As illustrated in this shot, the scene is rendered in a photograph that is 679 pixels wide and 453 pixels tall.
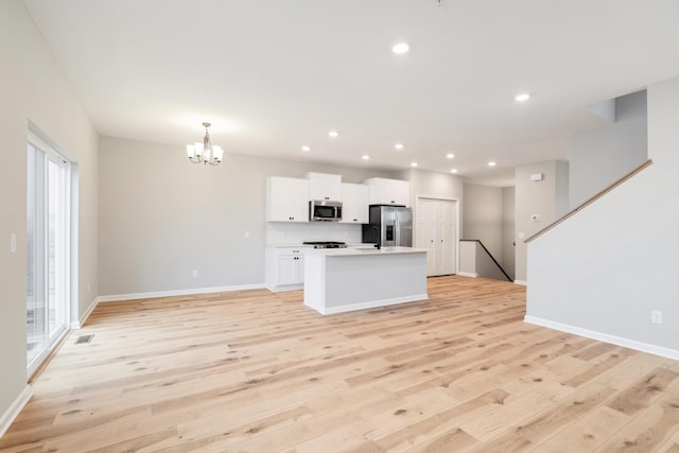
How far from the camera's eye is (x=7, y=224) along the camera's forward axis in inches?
76.0

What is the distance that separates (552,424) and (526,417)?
5.2 inches

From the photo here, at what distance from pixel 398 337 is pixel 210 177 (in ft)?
14.5

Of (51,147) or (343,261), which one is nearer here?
(51,147)

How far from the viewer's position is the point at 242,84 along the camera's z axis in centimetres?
321

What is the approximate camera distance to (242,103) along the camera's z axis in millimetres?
3703

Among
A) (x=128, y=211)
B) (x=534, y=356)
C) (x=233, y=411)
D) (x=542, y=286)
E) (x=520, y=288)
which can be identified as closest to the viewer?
(x=233, y=411)

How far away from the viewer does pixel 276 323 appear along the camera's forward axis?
4000 millimetres

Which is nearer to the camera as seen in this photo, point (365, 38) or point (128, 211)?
point (365, 38)

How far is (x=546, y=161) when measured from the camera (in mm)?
6527

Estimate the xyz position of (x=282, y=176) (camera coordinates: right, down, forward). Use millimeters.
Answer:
(-1168, -1026, 6562)

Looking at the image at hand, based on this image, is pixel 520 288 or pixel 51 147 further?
pixel 520 288

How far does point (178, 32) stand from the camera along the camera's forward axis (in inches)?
93.0

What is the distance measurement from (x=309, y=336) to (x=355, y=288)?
1.35 metres

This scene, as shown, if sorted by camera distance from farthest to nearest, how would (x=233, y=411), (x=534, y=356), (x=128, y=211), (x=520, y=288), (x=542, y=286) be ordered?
1. (x=520, y=288)
2. (x=128, y=211)
3. (x=542, y=286)
4. (x=534, y=356)
5. (x=233, y=411)

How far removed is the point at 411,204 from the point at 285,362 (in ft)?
18.3

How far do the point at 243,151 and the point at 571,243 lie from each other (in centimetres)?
527

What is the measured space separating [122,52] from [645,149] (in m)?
5.95

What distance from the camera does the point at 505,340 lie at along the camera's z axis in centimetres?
340

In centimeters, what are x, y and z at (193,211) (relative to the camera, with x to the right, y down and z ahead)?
(-263, -27, 576)

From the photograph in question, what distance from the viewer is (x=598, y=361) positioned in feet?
9.41

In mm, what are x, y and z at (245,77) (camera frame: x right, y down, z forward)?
(-908, -1437, 3084)

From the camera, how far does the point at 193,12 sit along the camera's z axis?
2.15 metres
